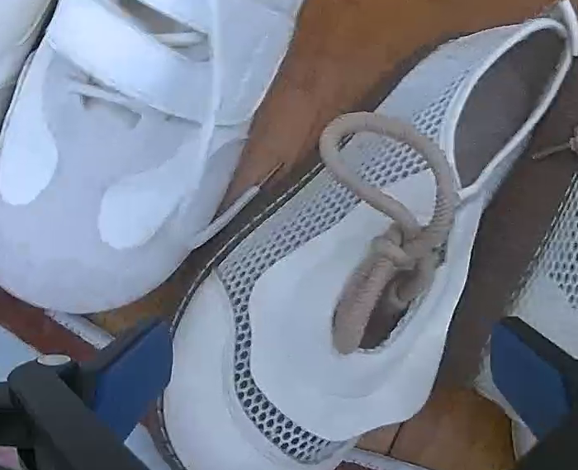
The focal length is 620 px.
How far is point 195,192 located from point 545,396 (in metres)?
0.166

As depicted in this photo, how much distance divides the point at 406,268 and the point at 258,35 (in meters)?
0.105

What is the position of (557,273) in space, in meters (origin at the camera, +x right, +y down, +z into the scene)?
(0.108, 0.017, 0.231)

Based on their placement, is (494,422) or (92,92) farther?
(494,422)

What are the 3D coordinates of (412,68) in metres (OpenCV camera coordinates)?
(0.064, -0.086, 0.309)

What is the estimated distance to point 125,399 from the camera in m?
0.118

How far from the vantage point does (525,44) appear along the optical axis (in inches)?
9.98

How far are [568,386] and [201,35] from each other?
0.171 metres

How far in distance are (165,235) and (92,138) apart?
48 mm

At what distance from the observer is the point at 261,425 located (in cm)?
22.9

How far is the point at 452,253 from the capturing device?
0.234m

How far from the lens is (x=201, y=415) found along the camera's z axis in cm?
23.2

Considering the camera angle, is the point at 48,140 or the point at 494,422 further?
the point at 494,422

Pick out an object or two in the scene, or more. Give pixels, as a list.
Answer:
- upright mesh shoe [346,253]

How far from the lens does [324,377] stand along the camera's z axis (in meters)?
0.227

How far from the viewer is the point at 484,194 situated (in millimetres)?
238

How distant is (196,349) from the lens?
9.37 inches
